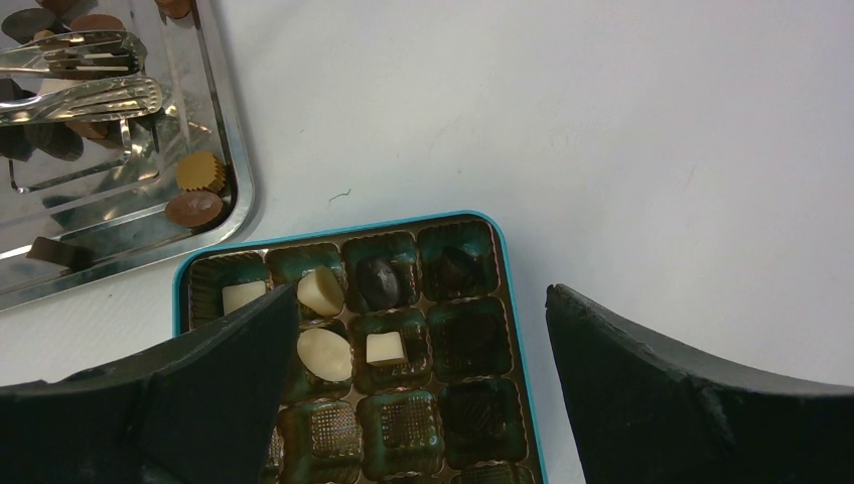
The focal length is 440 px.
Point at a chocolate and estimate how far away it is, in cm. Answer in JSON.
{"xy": [378, 281], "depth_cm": 25.9}
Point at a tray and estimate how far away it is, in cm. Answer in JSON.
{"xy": [87, 202], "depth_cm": 30.9}
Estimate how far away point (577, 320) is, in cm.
11.8
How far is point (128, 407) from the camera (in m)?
0.064
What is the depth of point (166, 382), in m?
0.074
